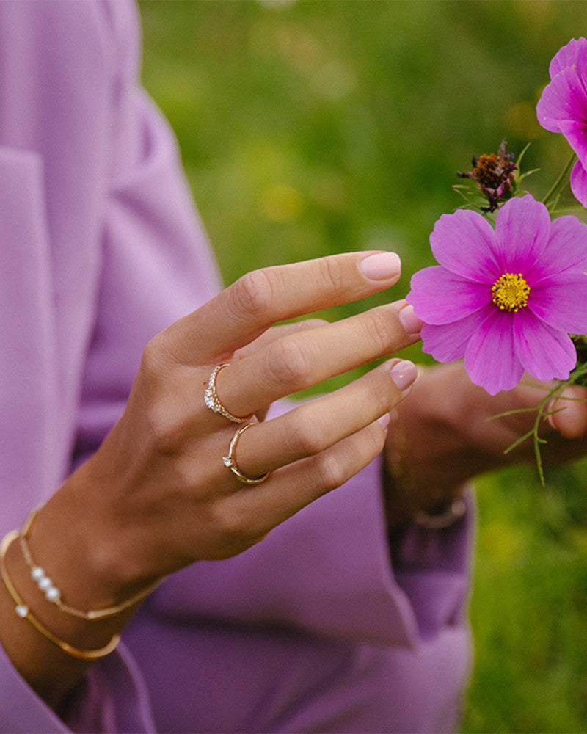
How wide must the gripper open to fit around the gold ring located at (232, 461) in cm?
1.8
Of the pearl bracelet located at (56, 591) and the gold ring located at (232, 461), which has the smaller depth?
gold ring
